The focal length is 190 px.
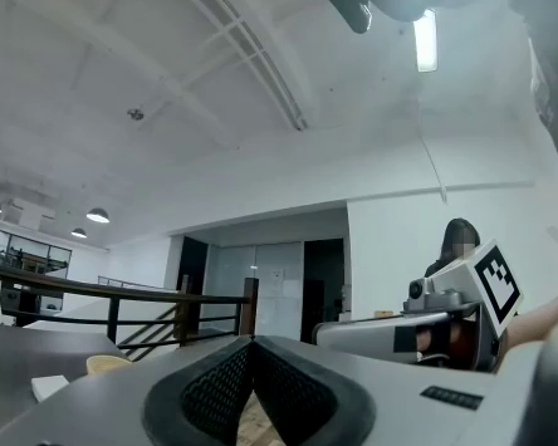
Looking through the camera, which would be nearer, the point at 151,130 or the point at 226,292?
the point at 151,130

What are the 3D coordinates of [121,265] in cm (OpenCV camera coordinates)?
(-481.1, 122.1, 456.4)

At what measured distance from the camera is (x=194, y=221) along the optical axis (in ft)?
10.16

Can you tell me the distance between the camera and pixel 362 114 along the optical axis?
242.1 centimetres

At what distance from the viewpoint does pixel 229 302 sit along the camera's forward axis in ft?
6.34

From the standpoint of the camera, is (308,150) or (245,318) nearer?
(245,318)

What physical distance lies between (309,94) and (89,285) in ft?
9.60

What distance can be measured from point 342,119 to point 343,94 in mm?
347

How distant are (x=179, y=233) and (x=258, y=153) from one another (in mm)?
2220

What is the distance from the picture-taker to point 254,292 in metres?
2.34

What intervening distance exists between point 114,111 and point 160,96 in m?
0.96

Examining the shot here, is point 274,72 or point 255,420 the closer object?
point 255,420

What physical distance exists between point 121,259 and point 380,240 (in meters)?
6.60

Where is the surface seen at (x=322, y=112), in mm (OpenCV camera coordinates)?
(630, -1558, 2529)

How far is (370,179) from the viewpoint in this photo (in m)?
2.10

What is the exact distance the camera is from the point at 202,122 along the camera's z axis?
8.643ft

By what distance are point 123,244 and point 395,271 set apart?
632.5 cm

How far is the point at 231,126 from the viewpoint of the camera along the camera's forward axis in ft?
9.54

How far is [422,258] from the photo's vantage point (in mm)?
1647

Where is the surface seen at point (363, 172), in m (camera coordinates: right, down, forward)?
(0.989, -0.593, 2.152)

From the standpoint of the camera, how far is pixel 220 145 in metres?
3.25

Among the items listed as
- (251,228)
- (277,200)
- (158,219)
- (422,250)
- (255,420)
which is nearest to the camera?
(255,420)

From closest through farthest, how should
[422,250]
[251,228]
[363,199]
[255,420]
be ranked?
[255,420] < [422,250] < [363,199] < [251,228]
